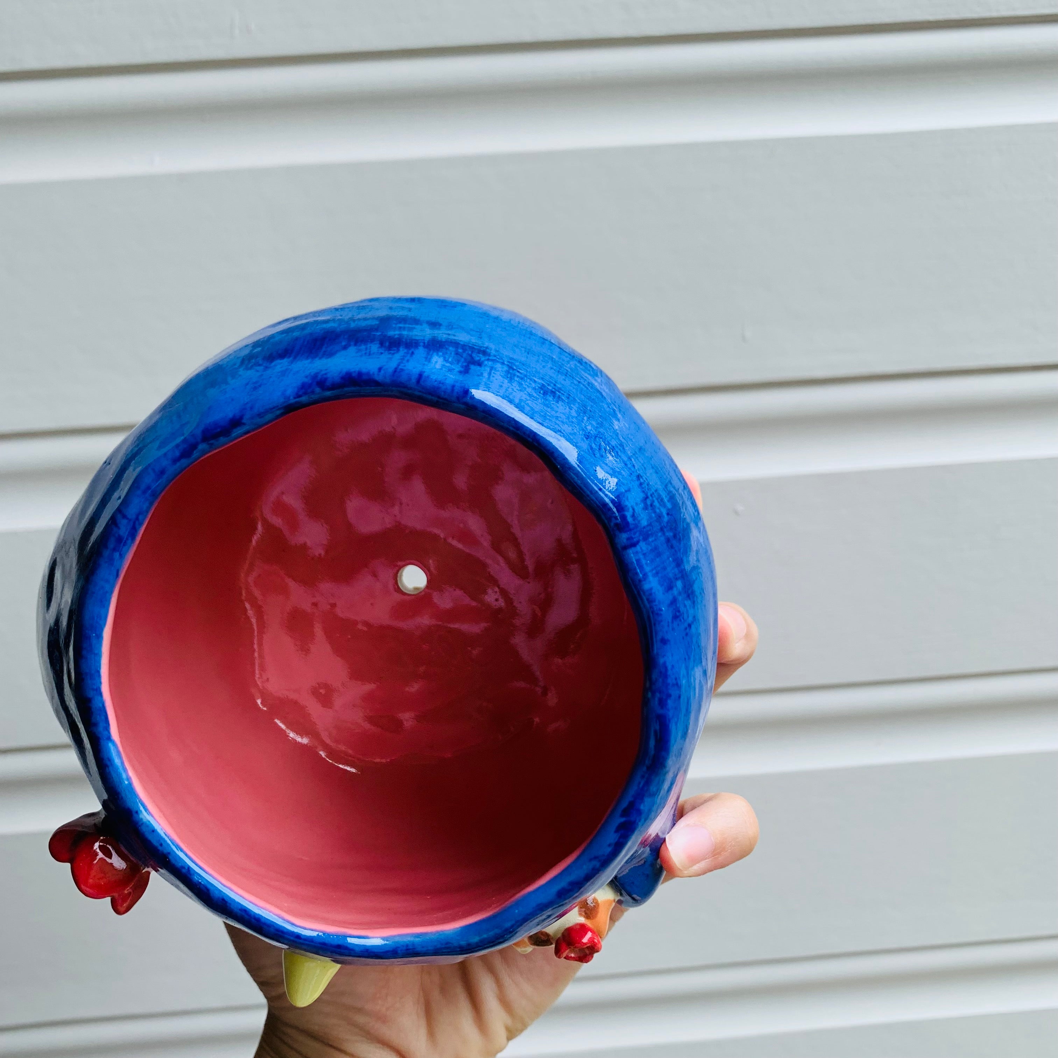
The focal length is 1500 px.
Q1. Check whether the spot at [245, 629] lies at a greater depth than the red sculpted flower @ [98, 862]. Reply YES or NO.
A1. YES

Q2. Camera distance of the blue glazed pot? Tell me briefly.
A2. The blue glazed pot lies at roughly 0.274 metres from the camera.

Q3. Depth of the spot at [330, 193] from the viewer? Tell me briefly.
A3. In camera coordinates, the spot at [330, 193] has a depth of 0.422 metres.

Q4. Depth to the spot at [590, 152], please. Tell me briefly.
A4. The distance from the camera to the spot at [590, 152] is 0.421 metres.

